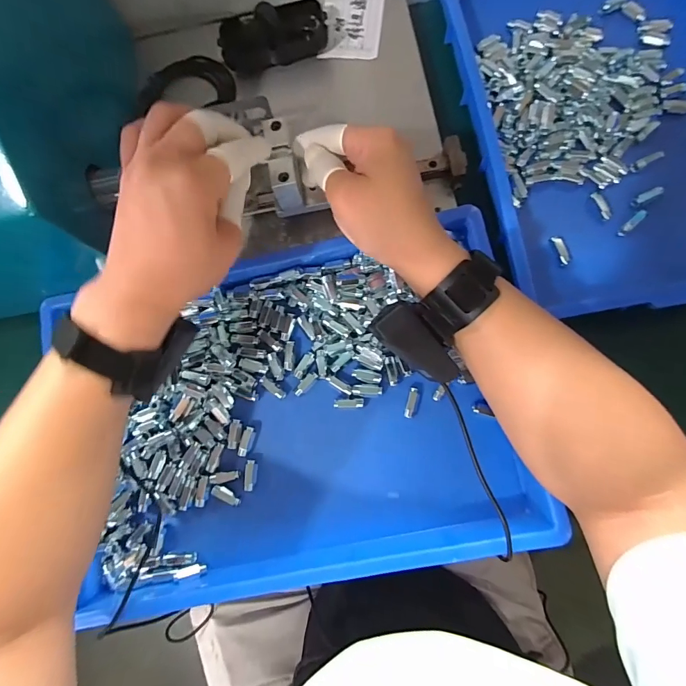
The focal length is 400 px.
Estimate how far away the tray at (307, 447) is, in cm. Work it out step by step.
Edges: (165, 530), (570, 526)
Real size ≈ 35.6 cm
Size in pixels = √((570 − 165)² + (530 − 526)²) = 405 px
Distance = focal length × real size / size in pixels = 400 × 35.6 / 405 = 35.2 cm
